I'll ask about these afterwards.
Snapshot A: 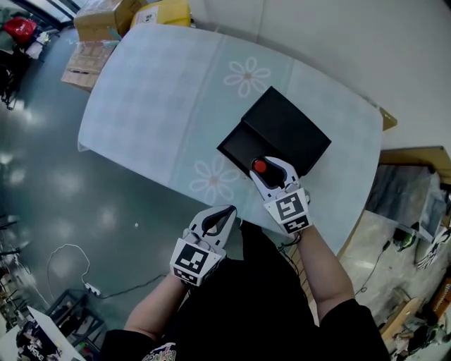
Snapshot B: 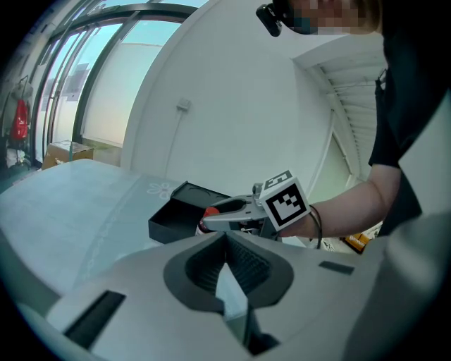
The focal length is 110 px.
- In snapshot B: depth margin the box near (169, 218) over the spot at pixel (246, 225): 100 millimeters
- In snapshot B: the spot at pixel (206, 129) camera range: 771 millimeters
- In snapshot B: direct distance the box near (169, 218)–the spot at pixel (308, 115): 1680 millimeters
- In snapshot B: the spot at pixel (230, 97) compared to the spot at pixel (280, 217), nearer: The spot at pixel (280, 217)
